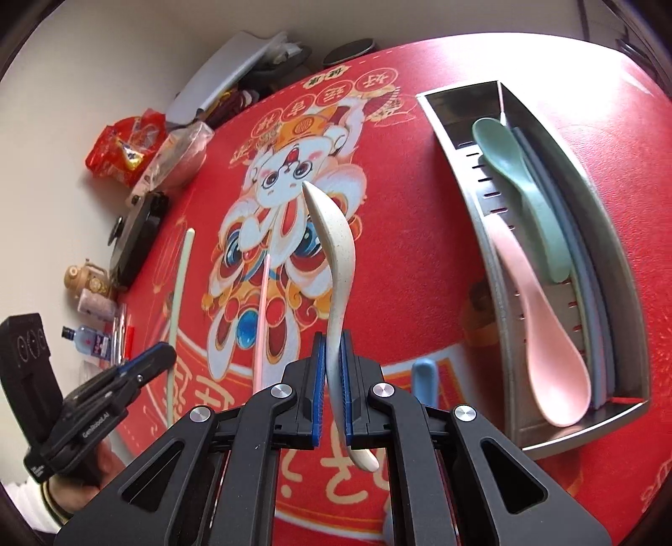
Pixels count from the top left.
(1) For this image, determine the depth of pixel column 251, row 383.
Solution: About 21.5 cm.
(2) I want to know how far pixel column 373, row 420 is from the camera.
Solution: About 6.5 cm.
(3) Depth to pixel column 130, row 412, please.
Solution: About 33.0 cm.
